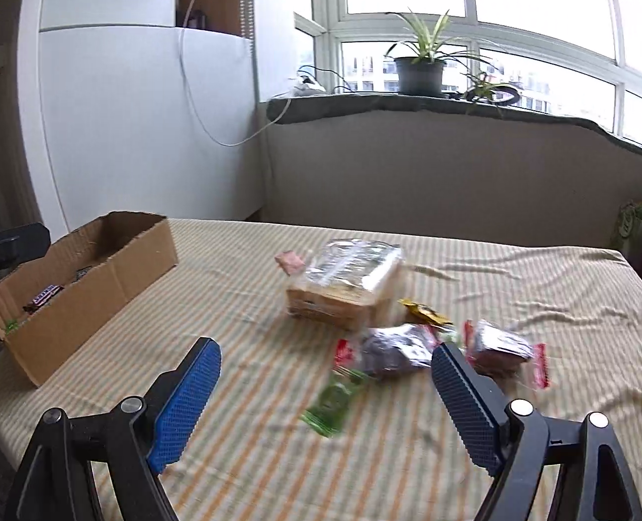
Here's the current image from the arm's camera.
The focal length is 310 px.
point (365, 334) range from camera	22 centimetres
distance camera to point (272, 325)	26 centimetres
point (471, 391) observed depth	8 centimetres
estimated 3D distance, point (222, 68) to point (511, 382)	80 centimetres
